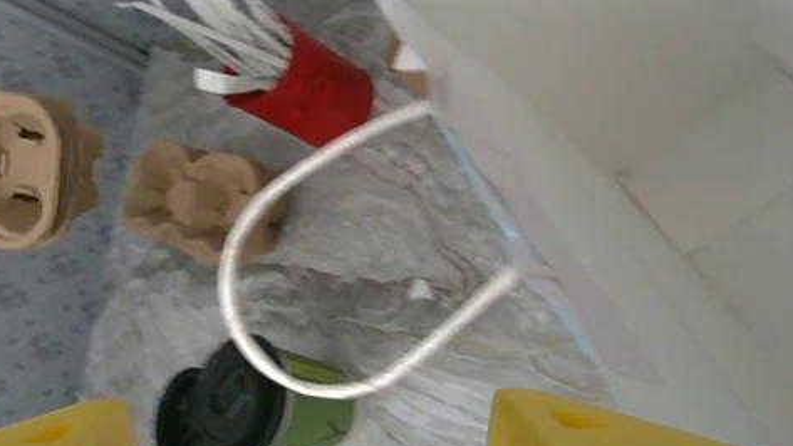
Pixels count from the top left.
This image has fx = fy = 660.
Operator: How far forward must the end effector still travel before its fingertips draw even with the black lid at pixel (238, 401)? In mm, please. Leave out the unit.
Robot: 276
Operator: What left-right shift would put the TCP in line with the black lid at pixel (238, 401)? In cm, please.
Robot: left: 4.4
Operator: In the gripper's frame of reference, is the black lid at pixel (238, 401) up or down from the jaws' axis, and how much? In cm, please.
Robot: down: 26.5
